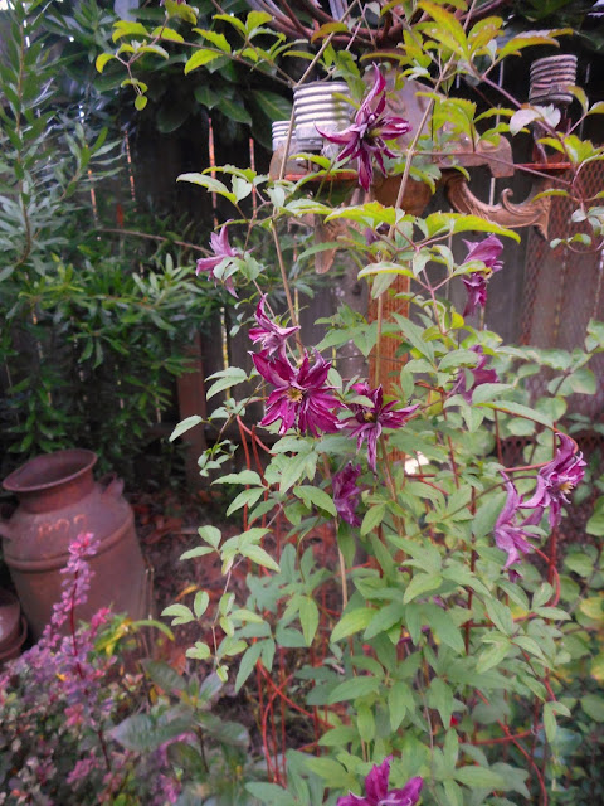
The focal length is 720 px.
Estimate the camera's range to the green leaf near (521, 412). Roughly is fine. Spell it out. Seventy-six centimetres.
